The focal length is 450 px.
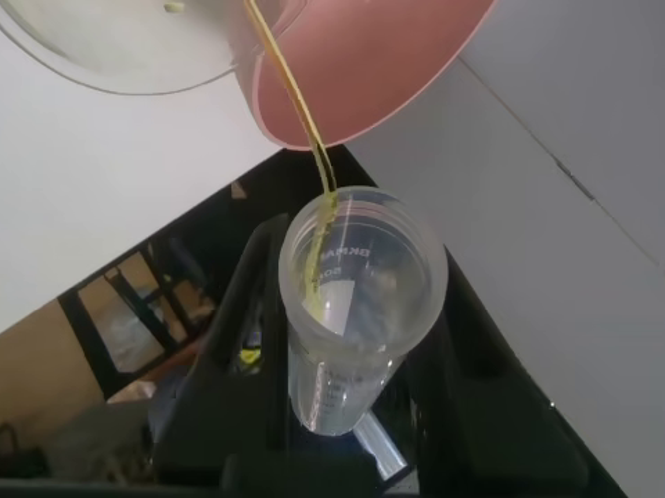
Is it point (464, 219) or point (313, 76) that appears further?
point (464, 219)

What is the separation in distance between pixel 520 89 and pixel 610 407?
11.40 inches

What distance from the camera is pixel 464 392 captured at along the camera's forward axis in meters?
0.077

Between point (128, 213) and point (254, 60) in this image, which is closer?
point (254, 60)

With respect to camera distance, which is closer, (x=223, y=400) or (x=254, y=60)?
(x=223, y=400)

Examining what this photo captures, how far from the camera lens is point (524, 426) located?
72mm

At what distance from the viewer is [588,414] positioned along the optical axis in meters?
0.430

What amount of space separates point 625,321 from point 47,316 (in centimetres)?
165.9

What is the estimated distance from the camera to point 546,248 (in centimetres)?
42.5

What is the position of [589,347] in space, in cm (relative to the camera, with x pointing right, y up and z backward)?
(23.4, -9.1, -42.2)

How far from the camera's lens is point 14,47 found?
0.179 metres

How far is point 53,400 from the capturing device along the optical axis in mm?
1751

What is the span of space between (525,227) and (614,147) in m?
0.123

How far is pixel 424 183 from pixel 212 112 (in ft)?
0.917

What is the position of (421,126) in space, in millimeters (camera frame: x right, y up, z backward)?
(94, 130, -485)

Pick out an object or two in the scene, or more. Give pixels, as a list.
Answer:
- thin yellow stream [297,96]
- tube [349,332]
- beaker [362,284]

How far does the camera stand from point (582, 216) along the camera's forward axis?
0.384m

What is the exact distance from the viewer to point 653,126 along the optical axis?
290 mm
